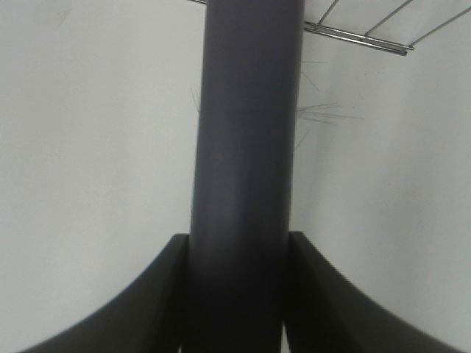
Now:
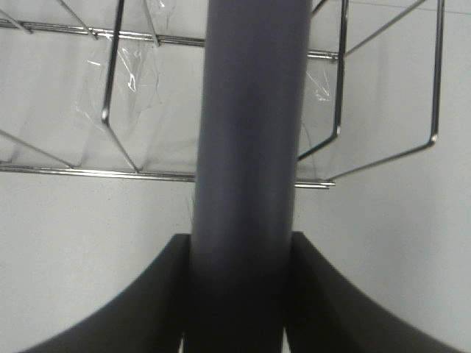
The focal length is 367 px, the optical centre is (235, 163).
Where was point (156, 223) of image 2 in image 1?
hidden
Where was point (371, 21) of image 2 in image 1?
out of view
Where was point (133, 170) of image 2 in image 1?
hidden
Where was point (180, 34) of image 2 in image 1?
out of view
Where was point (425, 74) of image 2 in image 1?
out of view
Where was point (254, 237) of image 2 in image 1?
moved
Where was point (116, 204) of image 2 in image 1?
hidden
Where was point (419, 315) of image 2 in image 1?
[452, 167]
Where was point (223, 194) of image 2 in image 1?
moved
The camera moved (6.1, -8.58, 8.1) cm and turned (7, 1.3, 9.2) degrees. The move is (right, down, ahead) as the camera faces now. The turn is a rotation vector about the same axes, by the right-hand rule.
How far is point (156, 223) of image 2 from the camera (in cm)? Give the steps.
In image 1: hidden, so can't triangulate
Depth: about 23.0 cm
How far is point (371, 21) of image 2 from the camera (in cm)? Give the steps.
In image 1: out of view, so can't triangulate
Depth: about 26.3 cm
